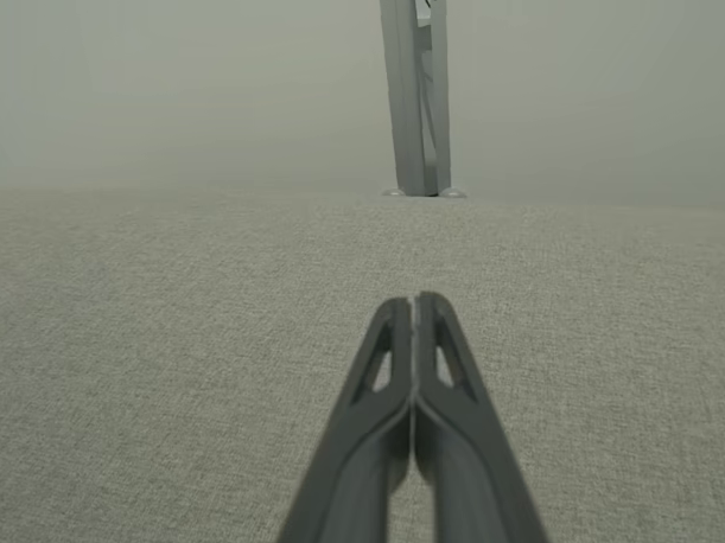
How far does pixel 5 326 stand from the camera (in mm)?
349

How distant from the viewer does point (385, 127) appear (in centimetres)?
70.8

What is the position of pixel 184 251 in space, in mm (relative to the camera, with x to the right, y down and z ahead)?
(-116, -13, 395)

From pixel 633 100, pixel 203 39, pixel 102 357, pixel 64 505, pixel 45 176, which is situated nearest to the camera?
pixel 64 505

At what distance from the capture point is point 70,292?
372 millimetres

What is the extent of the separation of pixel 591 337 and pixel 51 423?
243 mm

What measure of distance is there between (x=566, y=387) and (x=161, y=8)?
0.692m

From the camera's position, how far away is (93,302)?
14.01 inches

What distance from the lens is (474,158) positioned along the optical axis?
69.5 centimetres

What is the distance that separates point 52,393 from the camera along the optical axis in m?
0.286

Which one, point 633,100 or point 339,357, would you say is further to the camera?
point 633,100

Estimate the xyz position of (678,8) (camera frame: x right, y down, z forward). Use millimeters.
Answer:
(309, -258, 547)

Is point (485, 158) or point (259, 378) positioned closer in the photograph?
point (259, 378)

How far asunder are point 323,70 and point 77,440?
545 mm

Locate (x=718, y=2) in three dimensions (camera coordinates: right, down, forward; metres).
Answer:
(0.343, -0.259, 0.533)

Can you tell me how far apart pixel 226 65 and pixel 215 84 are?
30 millimetres

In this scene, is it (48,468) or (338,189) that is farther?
(338,189)

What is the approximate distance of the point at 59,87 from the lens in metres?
0.827

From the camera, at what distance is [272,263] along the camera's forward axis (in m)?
0.367

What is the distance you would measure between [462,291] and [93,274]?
237 millimetres

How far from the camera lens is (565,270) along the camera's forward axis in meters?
0.313

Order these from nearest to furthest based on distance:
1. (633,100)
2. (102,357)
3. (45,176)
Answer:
(102,357)
(633,100)
(45,176)

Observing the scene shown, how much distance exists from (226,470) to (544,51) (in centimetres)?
55.0
